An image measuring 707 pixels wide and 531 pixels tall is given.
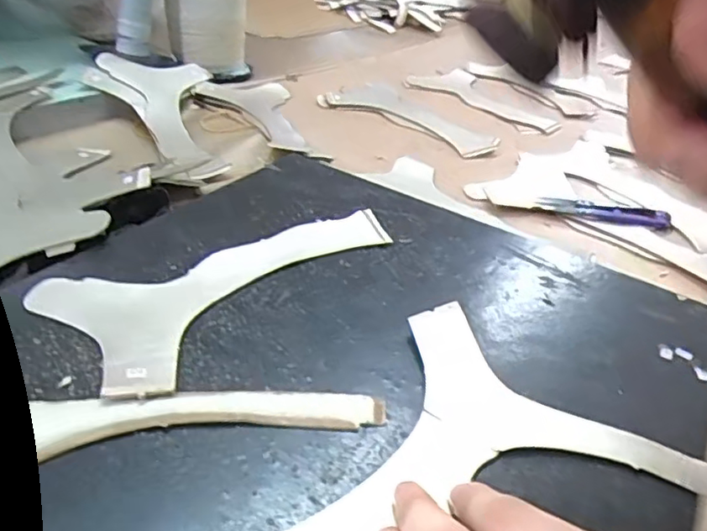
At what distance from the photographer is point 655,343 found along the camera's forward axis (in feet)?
0.993

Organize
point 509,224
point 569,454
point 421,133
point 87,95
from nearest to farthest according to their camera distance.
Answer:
point 569,454 → point 509,224 → point 87,95 → point 421,133

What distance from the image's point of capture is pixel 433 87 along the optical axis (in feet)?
2.306

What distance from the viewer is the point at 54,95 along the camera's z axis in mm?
500

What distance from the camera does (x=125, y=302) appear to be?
287mm

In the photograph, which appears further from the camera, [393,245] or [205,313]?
[393,245]

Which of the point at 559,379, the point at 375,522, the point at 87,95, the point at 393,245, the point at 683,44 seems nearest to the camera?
the point at 683,44

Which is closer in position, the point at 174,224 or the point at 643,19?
the point at 643,19

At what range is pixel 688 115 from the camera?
0.185m

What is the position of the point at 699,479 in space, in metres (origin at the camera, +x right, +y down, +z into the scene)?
(0.135, 0.083, 0.236)

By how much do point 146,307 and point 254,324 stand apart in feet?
0.168

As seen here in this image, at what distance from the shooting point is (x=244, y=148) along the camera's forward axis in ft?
1.629

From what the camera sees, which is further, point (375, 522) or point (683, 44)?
point (375, 522)

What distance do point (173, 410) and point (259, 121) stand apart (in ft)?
1.245

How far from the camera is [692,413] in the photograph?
0.266m

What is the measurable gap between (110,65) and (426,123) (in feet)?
0.970

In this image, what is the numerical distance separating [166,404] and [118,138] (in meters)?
0.319

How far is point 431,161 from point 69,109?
303mm

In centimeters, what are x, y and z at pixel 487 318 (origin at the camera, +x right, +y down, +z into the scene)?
(6.7, 2.7, 30.5)

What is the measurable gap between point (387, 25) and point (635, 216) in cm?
62.8

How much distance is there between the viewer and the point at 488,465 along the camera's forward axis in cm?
23.1

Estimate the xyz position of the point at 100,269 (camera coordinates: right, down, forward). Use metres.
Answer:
(-0.128, 0.002, 0.307)

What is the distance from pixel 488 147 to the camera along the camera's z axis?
21.81 inches
